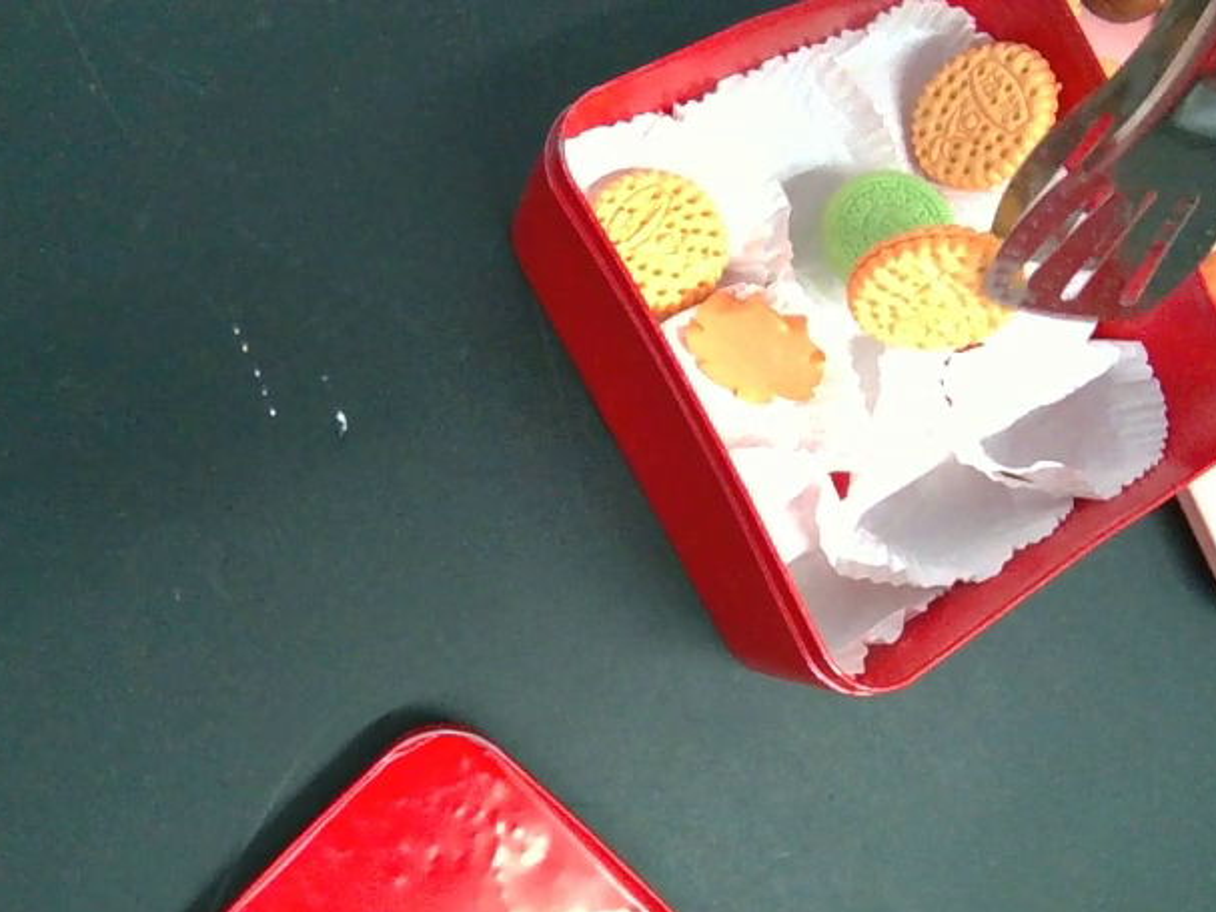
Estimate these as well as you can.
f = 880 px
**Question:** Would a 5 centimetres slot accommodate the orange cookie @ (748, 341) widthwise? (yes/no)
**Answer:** Yes

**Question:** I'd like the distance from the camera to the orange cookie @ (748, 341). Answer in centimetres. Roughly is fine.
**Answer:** Around 27 centimetres.

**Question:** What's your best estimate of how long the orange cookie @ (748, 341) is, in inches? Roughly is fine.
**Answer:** 2 inches, roughly.

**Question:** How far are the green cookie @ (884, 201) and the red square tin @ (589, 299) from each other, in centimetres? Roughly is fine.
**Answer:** Just about 11 centimetres.

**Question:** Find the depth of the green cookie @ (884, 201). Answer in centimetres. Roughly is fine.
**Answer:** Estimated at 29 centimetres.

